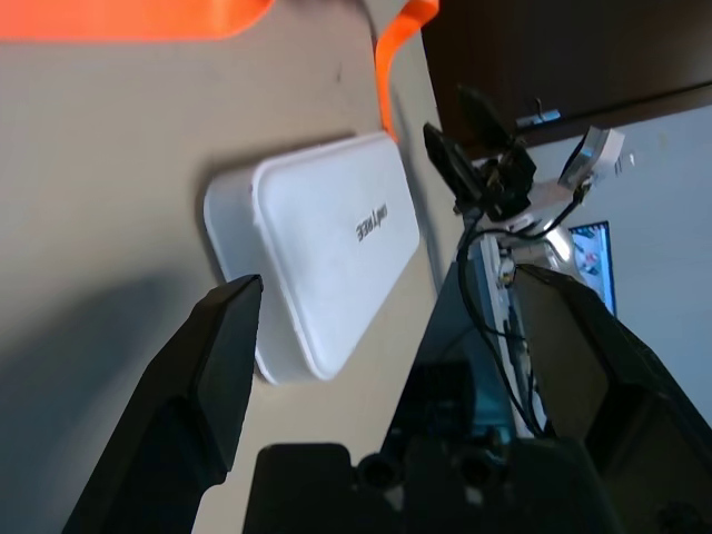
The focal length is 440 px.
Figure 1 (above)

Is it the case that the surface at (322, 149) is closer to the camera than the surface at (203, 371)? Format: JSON {"estimate": false}
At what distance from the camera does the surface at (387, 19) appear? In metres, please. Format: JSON {"estimate_m": 0.483}
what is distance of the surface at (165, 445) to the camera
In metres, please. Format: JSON {"estimate_m": 0.074}
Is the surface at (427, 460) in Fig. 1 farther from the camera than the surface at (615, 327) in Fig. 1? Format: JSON {"estimate": false}
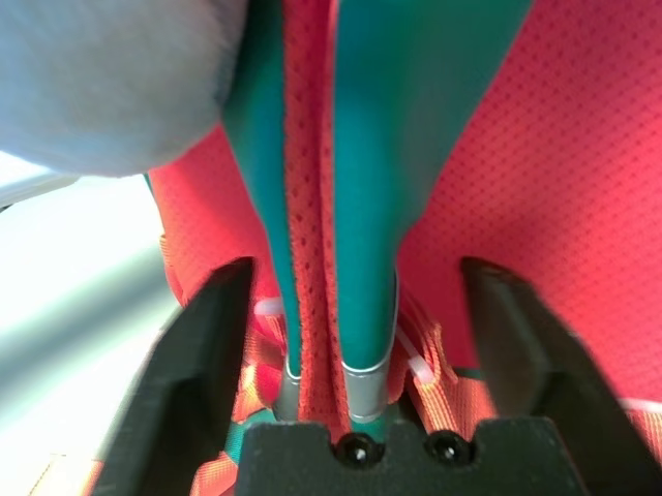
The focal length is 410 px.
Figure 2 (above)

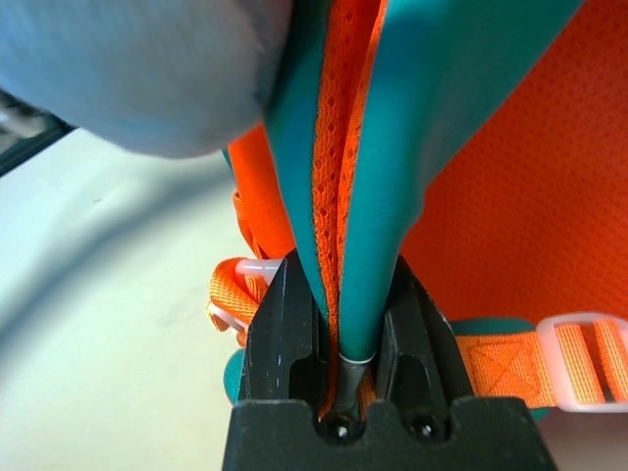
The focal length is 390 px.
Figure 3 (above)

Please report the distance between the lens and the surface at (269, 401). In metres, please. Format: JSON {"estimate_m": 0.065}
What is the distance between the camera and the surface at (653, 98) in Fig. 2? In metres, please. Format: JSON {"estimate_m": 0.094}
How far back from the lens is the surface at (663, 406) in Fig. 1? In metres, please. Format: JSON {"estimate_m": 0.067}
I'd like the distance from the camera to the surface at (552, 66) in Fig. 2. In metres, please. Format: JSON {"estimate_m": 0.096}
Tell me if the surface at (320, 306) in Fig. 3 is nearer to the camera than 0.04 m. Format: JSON {"estimate": false}
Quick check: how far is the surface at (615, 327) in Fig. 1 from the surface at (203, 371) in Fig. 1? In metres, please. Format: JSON {"estimate_m": 0.078}
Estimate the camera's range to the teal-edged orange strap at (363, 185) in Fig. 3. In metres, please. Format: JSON {"estimate_m": 0.073}
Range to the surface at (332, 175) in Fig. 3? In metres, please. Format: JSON {"estimate_m": 0.076}
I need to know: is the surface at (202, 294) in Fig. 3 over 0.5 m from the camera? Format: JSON {"estimate": false}
